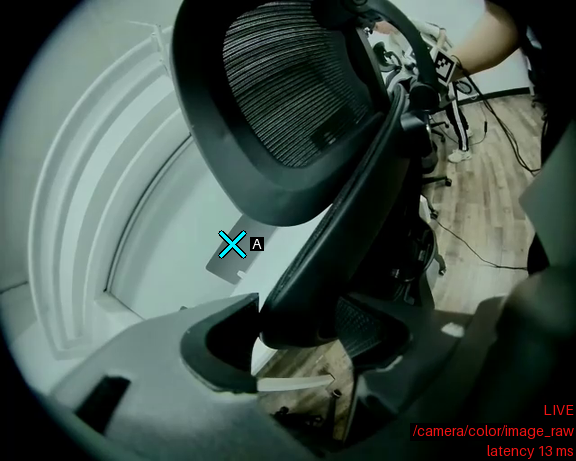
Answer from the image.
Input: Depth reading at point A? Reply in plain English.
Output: Point A lies at roughly 804 mm from the camera.
